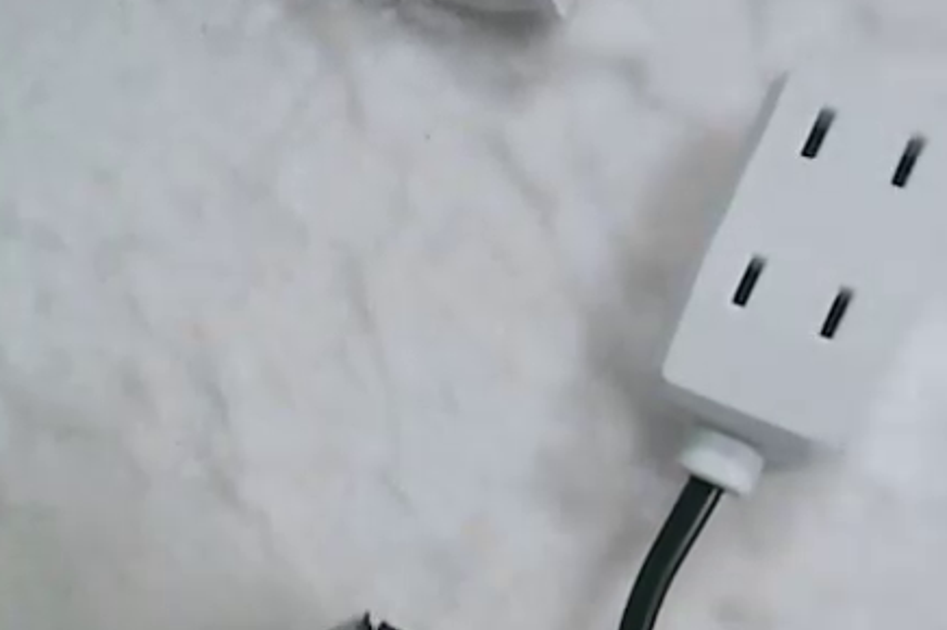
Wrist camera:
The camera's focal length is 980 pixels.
**Please tell me how long the socket is. Roughly is fine.**
5 centimetres

**Check whether the socket measures more than 1.1 centimetres from side to side. (Y/N)**
Y

